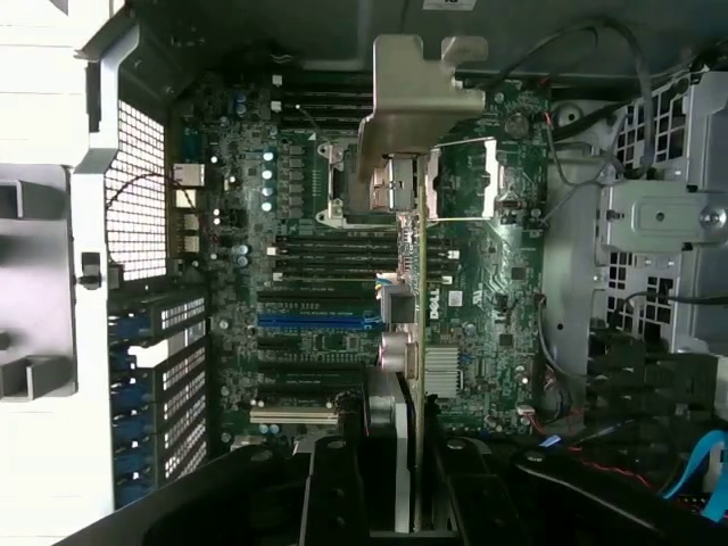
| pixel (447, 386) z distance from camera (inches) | 15.2 |
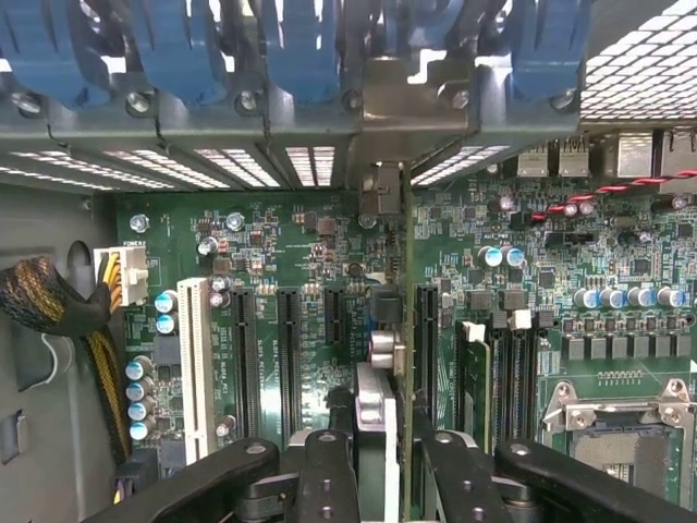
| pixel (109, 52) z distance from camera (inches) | 2.9 |
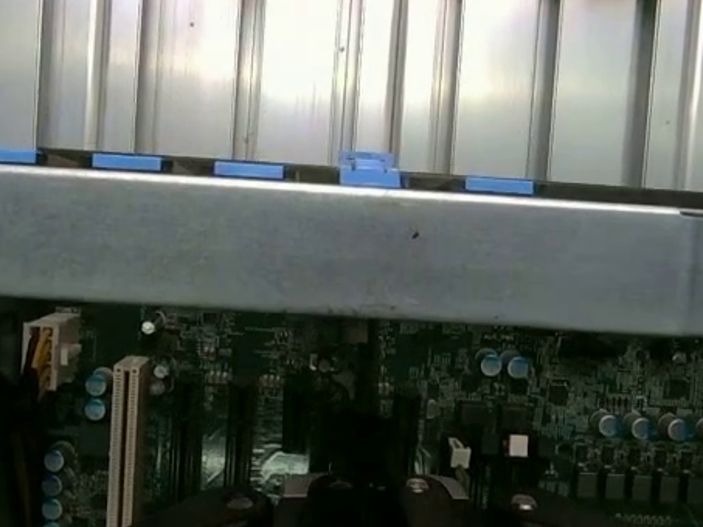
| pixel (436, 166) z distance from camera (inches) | 9.6 |
